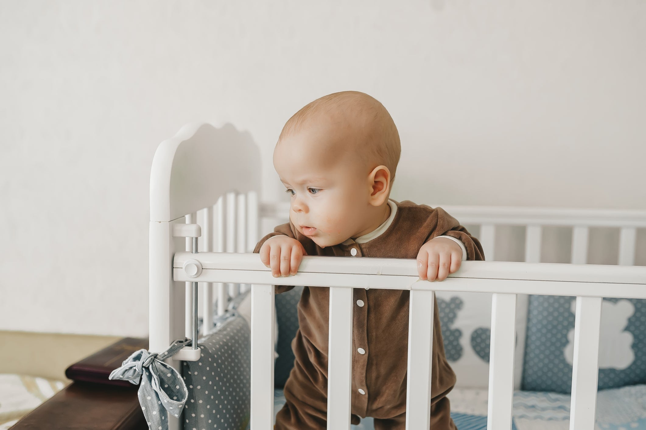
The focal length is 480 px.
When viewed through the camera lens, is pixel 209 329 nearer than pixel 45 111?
Yes

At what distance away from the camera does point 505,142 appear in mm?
1310

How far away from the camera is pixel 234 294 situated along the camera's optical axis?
1231 mm

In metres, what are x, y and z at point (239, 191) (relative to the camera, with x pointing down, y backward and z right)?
(-0.06, -1.14, -0.20)

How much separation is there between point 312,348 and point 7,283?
1.21 m

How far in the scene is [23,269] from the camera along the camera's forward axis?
154 cm

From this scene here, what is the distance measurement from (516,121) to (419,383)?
906 millimetres

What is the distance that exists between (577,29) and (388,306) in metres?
0.97

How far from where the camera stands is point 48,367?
1539mm

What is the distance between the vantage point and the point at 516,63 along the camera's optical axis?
1278 millimetres

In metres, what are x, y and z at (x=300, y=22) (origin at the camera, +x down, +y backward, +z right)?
(-0.53, -1.33, -0.06)

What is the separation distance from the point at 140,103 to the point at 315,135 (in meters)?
0.95

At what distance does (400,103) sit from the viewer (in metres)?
1.32

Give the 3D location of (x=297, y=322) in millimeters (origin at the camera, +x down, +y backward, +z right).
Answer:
(266, -1193, -62)

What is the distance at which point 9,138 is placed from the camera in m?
1.47

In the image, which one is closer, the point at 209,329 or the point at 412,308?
the point at 412,308

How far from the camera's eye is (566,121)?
129cm

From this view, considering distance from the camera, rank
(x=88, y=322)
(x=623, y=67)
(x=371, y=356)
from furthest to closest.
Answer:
(x=88, y=322) → (x=623, y=67) → (x=371, y=356)

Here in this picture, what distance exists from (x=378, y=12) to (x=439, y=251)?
35.6 inches

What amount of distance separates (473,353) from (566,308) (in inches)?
9.7

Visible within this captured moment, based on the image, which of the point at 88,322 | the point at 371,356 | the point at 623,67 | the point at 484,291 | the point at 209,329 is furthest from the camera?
the point at 88,322

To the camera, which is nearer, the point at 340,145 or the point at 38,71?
the point at 340,145

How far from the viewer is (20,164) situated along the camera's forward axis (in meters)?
1.48
